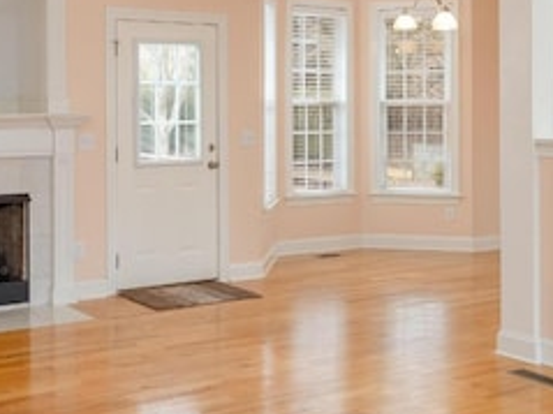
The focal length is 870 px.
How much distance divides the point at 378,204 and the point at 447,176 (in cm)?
73

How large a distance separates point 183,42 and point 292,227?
2.46m

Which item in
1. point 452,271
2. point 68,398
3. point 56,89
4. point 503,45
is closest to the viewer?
point 68,398

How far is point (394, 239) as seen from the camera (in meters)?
8.95

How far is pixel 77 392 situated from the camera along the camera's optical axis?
4.34 meters

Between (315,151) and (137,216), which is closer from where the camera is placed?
(137,216)

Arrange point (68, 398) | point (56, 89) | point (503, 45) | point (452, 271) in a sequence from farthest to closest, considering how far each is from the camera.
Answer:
1. point (452, 271)
2. point (56, 89)
3. point (503, 45)
4. point (68, 398)

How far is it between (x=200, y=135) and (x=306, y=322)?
1.91 meters

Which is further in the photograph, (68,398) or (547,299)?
(547,299)

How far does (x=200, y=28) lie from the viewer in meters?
6.85

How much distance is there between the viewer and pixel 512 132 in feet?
16.6

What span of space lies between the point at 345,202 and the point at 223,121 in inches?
89.3

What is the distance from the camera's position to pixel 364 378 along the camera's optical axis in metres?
4.69

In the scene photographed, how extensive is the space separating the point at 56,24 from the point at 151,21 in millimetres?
800

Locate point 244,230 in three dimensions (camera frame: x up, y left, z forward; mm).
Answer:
(-184, 283, 7288)

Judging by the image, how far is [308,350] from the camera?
520cm

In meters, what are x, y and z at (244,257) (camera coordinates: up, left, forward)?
(-0.41, 0.28, 7.31)

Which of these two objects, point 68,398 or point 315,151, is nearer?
point 68,398

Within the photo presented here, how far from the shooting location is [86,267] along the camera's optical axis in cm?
647

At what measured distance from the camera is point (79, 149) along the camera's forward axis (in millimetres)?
6342

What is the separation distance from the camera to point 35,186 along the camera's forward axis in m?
6.15

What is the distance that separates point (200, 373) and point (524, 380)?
5.49 feet

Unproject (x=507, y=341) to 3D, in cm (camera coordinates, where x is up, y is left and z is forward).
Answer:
(-75, -129, 521)
